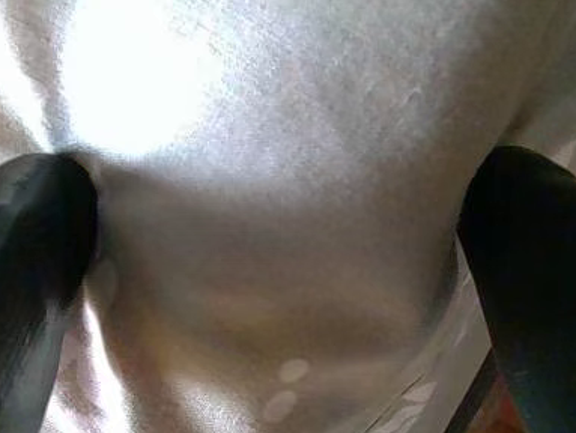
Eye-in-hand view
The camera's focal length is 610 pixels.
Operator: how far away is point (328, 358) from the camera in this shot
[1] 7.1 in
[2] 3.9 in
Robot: 2
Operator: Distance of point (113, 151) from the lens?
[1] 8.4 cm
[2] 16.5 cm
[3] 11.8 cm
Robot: 1
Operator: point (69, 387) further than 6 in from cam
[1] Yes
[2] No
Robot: 2
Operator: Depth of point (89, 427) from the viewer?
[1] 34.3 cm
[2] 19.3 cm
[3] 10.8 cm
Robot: 3
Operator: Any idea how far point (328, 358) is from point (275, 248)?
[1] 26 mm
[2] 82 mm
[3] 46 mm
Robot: 1
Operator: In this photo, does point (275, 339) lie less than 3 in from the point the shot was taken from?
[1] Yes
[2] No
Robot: 2
